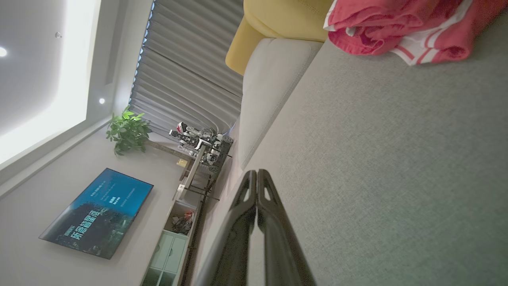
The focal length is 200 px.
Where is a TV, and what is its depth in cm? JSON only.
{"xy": [89, 227], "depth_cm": 213.5}
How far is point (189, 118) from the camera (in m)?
4.091
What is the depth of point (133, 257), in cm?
218.2
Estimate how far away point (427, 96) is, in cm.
16.2
